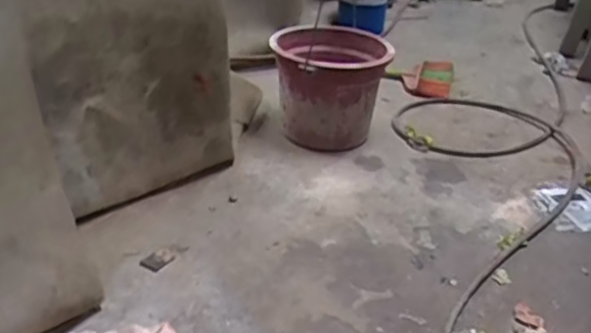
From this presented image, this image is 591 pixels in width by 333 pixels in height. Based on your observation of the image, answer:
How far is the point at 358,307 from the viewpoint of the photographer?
101.5cm

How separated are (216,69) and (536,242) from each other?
2.295 ft

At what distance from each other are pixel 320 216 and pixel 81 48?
0.544 meters

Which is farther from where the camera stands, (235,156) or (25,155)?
(235,156)

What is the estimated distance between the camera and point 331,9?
2439mm

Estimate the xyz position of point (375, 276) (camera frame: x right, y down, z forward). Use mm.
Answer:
(138, 191, 1093)

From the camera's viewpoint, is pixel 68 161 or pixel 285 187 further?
pixel 285 187

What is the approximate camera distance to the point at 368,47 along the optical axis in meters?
1.584

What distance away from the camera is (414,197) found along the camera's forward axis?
1335mm

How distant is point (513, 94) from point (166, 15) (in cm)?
124.6

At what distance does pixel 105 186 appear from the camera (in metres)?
1.172

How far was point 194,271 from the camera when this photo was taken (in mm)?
1080

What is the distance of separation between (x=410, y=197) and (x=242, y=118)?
490 mm

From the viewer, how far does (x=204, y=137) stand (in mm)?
1300

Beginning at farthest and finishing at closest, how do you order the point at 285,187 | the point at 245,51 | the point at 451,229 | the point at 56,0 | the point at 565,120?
the point at 245,51, the point at 565,120, the point at 285,187, the point at 451,229, the point at 56,0

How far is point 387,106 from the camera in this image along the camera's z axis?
179.7 centimetres

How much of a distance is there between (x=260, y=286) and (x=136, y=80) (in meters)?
0.436

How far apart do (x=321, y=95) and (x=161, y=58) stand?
0.404 meters

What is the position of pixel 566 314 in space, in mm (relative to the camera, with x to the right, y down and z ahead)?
(448, 245, 1044)

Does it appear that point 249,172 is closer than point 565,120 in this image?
Yes

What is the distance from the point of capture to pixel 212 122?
1296 millimetres

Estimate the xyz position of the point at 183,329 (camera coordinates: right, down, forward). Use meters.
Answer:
(-0.170, 0.247, 0.958)

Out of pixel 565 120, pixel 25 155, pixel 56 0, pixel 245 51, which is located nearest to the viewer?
pixel 25 155
